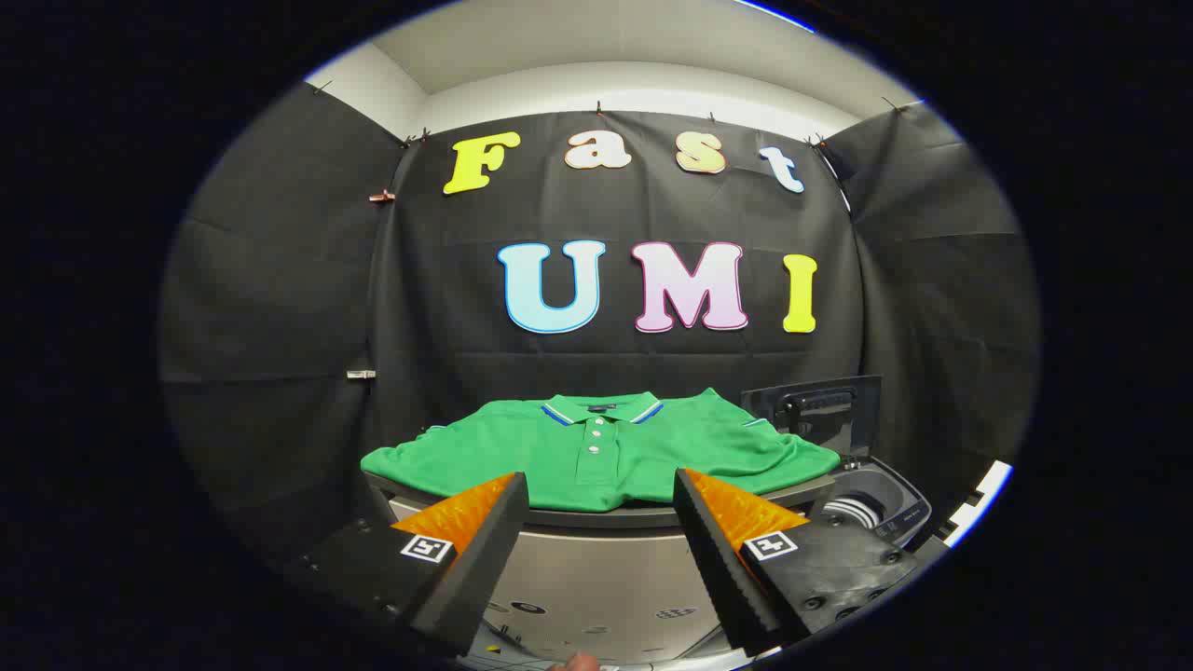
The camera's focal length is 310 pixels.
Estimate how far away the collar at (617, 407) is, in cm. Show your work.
Actual span ≈ 15.5 cm
Endpoints: (544, 411), (662, 406)
Apparent span = √((662 - 544)² + (411 - 406)²) = 118 px
Distance from the camera = focal length × actual span / apparent span = 310 × 15.5 / 118 = 40.7 cm
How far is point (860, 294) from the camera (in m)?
0.904
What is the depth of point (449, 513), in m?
0.092
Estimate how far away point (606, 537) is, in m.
0.189
